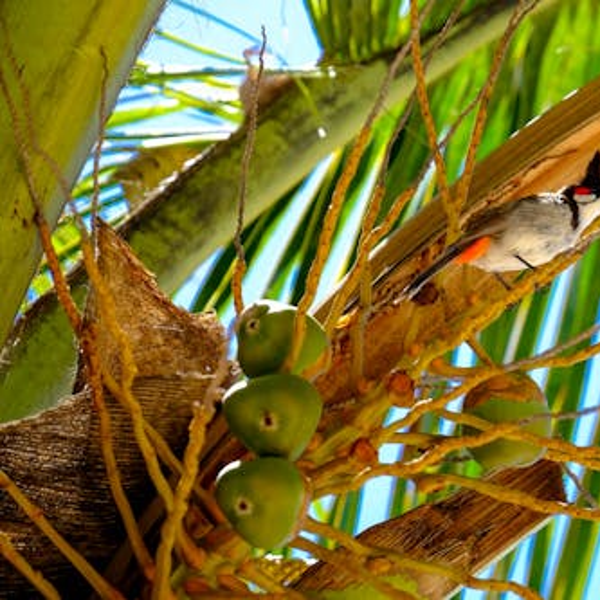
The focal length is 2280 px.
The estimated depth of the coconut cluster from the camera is 5.0 feet.
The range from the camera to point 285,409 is 5.0 feet.
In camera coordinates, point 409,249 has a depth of 5.9 feet.
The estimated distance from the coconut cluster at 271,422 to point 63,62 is 1.1 feet.
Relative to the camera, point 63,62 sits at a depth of 5.5 feet.
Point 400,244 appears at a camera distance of 6.0 feet.
